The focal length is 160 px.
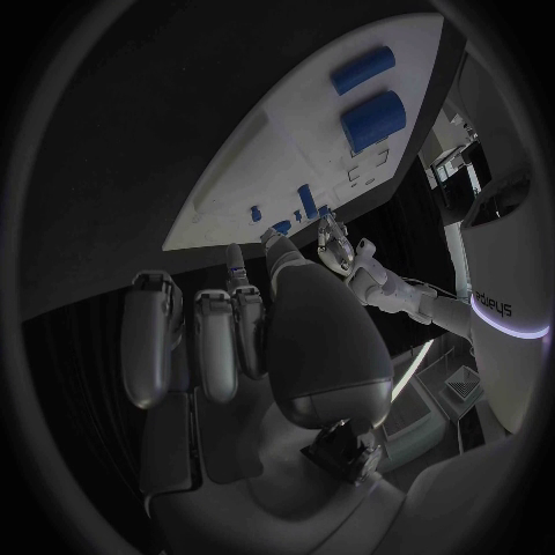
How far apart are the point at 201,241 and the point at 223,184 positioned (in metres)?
0.146

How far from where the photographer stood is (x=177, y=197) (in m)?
0.143

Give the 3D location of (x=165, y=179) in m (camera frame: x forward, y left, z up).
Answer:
(0.116, 0.103, 0.074)

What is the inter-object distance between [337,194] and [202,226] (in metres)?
0.266

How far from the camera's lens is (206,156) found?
0.118 m

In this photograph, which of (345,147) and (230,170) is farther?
(345,147)

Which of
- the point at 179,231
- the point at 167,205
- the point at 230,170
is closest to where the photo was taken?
the point at 230,170

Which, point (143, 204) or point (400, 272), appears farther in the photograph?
point (400, 272)

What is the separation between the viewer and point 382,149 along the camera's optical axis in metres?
0.152

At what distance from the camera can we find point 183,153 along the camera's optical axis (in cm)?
10.2

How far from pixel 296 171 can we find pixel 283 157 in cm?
3.4

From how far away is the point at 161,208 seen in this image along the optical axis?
5.66 inches

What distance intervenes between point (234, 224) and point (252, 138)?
0.164 m

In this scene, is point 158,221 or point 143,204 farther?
point 158,221

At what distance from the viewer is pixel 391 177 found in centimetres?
30.9

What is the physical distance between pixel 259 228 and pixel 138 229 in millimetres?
229

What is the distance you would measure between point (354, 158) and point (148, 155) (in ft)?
0.751

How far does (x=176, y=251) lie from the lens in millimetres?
252

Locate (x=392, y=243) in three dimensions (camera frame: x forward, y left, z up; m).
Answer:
(1.225, -1.147, 0.256)

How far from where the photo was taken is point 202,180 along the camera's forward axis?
0.134 meters

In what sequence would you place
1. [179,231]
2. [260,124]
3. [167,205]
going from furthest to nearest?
[179,231], [167,205], [260,124]

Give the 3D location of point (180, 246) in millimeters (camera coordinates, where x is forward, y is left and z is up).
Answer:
(234, 157, 40)

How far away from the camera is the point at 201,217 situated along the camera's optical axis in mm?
191
